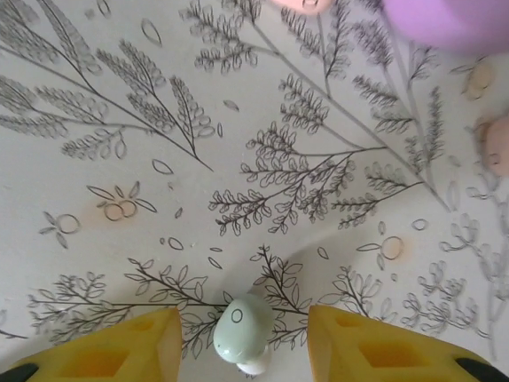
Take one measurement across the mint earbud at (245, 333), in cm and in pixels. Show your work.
Actual size ≈ 1.8 cm
Edge pixels: (213, 329), (270, 337)
Apparent size = √((270 - 213)² + (337 - 329)²) = 58 px
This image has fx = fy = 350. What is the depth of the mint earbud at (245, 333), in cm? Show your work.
Distance from the camera = focal length × actual size / apparent size = 350 × 1.8 / 58 = 10.9 cm
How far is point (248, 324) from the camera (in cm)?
10.5
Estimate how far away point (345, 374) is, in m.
0.065
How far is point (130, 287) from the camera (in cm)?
10.5
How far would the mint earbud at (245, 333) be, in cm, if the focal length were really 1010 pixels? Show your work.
Distance from the camera = focal length × actual size / apparent size = 1010 × 1.8 / 58 = 31.3 cm
